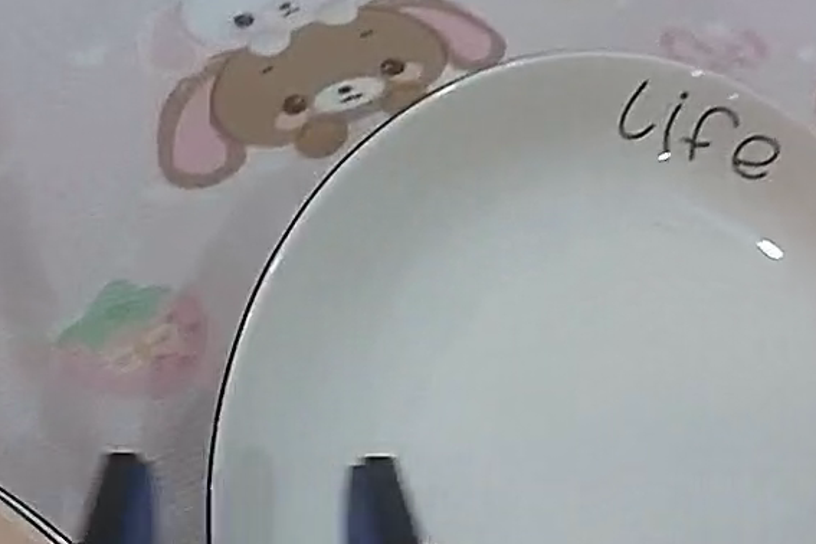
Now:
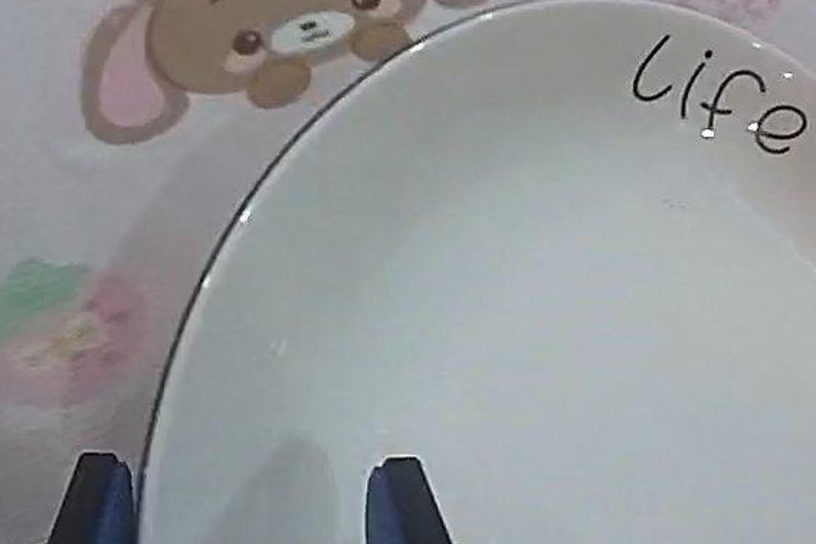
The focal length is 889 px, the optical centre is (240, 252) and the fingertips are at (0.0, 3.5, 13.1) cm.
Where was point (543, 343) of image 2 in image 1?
[547, 343]
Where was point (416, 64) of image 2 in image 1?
[429, 113]
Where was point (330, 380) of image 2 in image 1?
[365, 371]
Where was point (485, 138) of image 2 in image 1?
[491, 174]
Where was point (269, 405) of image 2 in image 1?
[311, 401]
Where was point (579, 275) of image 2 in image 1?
[578, 287]
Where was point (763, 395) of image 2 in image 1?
[751, 388]
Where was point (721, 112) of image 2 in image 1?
[701, 145]
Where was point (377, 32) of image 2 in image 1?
[403, 93]
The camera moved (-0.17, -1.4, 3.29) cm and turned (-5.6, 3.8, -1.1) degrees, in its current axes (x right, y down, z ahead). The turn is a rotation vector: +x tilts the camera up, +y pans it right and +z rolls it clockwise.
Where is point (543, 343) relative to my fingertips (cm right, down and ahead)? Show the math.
Match in image 1: (547, 343)
Lens distortion: small
Without the rotation = (547, 343) rotated by (5.6, -3.8, 1.1) degrees = (480, 260)
Parallax in y = 260 − 343 = -83 px
Pixels from centre = 260 − 252 = 8 px
Depth = (focal length × move down − pixels from centre × move ahead) / parallax = (889 × (-1.4) − 8 × 3.29) / (-83) = (-1244.6 − 26.32) / (-83) = -1270.92 / (-83) = 15.3 cm
Right of the camera ≈ 5.5 cm
Down from the camera ≈ 1.6 cm
Offset = (right, down, depth) − fingertips = (5.5, 1.6, 15.3) − (0.0, 3.5, 13.1) = (5.5, -1.9, 2.2) cm
Would the fingertips close on that exact spot? no
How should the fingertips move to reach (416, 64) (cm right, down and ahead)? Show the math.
Match in image 1: (429, 113)
Lens distortion: small
Without the rotation = (429, 113) rotated by (5.6, -3.8, 1.1) degrees = (375, 28)
Parallax in x = 375 − 416 = -41 px
Pixels from centre = 375 − 240 = 135 px
Depth = (focal length × move right − pixels from centre × move ahead) / parallax = (889 × (-0.17) − 135 × 3.29) / (-41) = (-151.13 − 444.15) / (-41) = -595.28 / (-41) = 14.5 cm
Right of the camera ≈ 3.0 cm
Down from the camera ≈ -3.2 cm
Offset = (right, down, depth) − fingertips = (3.0, -3.2, 14.5) − (0.0, 3.5, 13.1) = (3.0, -6.7, 1.4) cm
Would the fingertips close on that exact spot? no
